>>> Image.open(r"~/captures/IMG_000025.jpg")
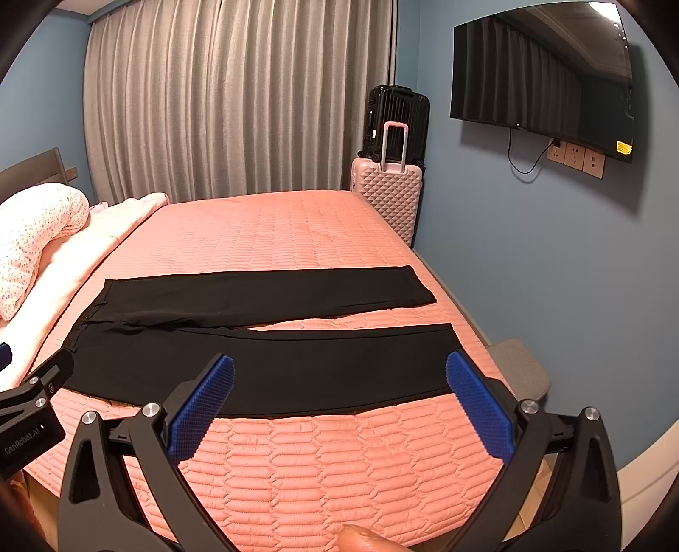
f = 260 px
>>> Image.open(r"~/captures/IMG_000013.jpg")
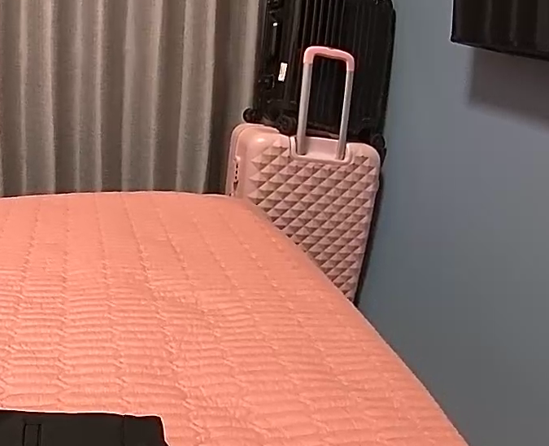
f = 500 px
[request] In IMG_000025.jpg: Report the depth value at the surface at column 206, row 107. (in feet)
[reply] 4.2 feet.
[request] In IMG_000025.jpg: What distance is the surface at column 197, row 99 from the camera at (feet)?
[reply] 4.1 feet.
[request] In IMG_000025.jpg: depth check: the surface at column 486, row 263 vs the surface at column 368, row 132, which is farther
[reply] The surface at column 368, row 132.
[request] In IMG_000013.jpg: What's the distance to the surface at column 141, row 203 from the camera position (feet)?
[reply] 3.6 feet.
